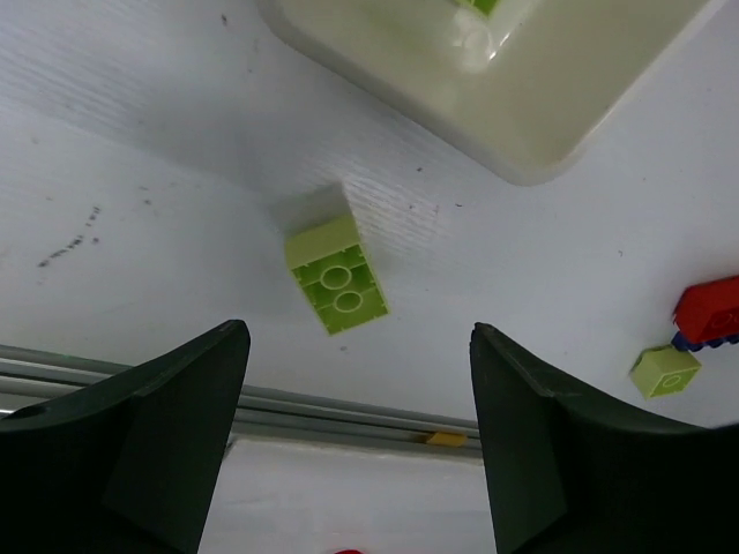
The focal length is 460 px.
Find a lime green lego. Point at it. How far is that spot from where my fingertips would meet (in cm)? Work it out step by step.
Where the fingertips would meet: pixel (351, 331), depth: about 14.9 cm
Lime green lego: pixel (327, 260), depth: about 18.5 cm
Forward = object depth - fingertip depth = 18.5 - 14.9 = 3.6 cm
Right of the fingertips: about -1.1 cm
Down from the fingertips: about -2.5 cm
Distance = sqrt(forward^2 + right^2 + down^2) = sqrt(3.6^2 + (-1.1)^2 + (-2.5)^2) = 4.5 cm
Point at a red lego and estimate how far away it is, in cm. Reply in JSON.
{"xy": [707, 312], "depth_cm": 27.5}
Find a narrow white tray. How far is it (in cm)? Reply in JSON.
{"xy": [520, 104], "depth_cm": 14.1}
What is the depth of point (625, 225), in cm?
23.6
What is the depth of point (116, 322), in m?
0.209
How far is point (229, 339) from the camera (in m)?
0.132
